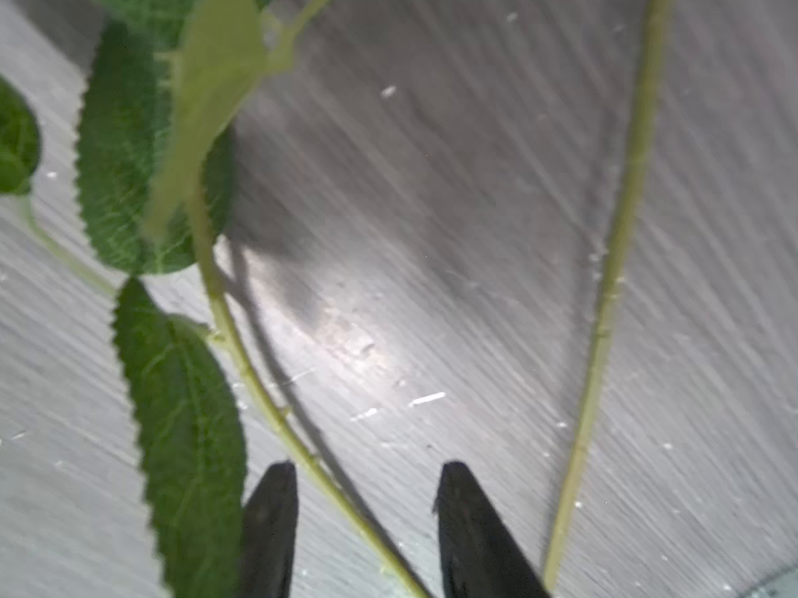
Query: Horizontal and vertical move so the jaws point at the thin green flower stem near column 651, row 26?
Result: 2.4in right, then 3.2in up.
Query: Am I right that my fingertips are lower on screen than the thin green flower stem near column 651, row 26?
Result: Yes.
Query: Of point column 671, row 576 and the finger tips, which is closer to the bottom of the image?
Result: Point column 671, row 576.
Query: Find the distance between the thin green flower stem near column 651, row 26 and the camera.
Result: Approximately 3.6in.
